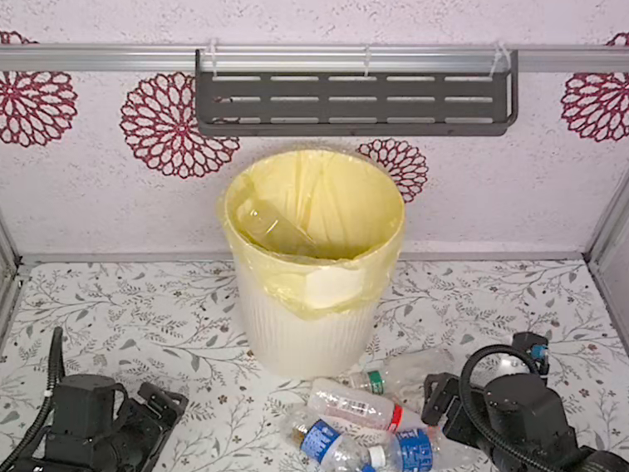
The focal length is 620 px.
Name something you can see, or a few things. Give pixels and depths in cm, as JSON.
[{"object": "cream ribbed waste bin", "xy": [270, 332], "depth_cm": 110.8}]
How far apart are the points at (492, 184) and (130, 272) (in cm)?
71.2
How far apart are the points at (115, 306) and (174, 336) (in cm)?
14.3
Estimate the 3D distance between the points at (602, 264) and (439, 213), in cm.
36.2
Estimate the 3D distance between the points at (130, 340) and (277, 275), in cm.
39.1
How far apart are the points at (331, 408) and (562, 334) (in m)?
0.476
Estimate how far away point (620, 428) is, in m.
0.996
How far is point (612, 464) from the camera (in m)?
0.561
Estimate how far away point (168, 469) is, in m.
0.949
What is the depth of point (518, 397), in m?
0.577
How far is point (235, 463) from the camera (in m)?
0.956
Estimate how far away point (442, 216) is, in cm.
122.5
